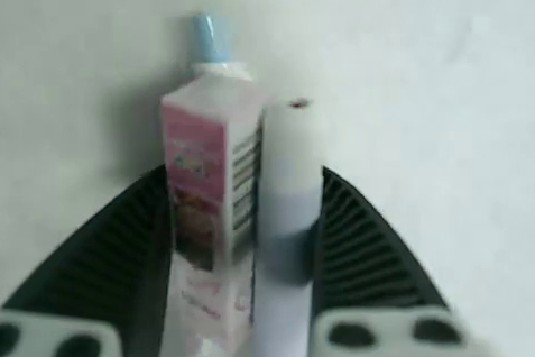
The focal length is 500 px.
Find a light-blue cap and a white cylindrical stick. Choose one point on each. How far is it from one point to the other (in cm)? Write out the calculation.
Light-blue cap: at (210, 28), depth ≈ 12.1 cm
White cylindrical stick: at (292, 146), depth ≈ 10.4 cm
Difference in the image plane ≈ 3.2 cm
Depth difference = 12.1 - 10.4 = 1.7 cm
Total distance = sqrt(difference in the image plane^2 + depth difference^2) = sqrt(3.2^2 + 1.7^2) = 3.6 cm
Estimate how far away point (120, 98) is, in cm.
12.7
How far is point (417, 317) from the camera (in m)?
0.079
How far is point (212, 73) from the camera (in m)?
0.122
